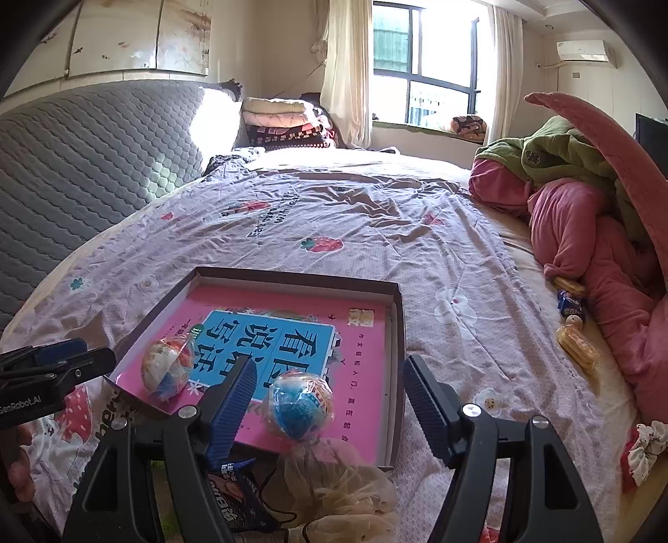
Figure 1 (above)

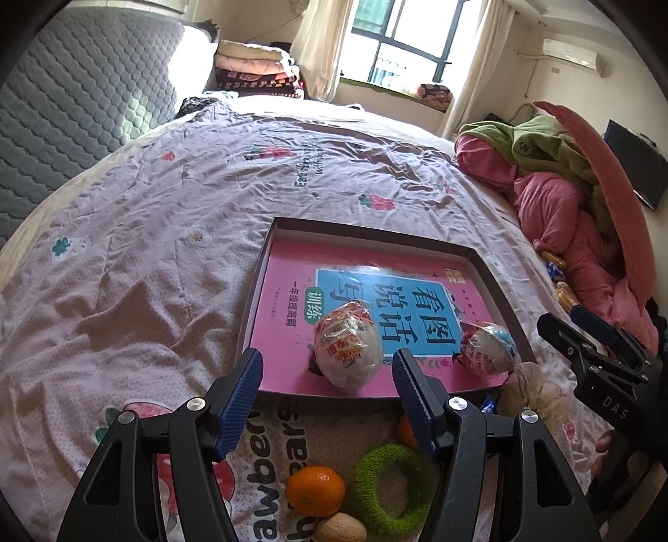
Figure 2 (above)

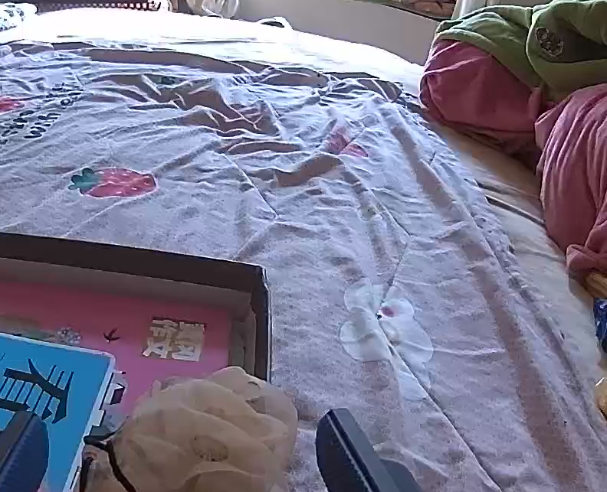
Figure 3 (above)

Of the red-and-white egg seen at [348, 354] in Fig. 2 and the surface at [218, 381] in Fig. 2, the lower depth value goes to the surface at [218, 381] in Fig. 2.
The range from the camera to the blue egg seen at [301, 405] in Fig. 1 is 153 millimetres.
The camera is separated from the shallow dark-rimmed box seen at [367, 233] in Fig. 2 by 341 millimetres.
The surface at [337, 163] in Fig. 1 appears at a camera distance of 1086 millimetres.
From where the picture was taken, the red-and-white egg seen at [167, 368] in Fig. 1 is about 189 millimetres away.
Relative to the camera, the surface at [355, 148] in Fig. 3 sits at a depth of 555 millimetres.
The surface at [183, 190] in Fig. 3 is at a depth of 403 millimetres.
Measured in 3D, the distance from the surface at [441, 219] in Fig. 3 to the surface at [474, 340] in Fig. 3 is 163 millimetres.
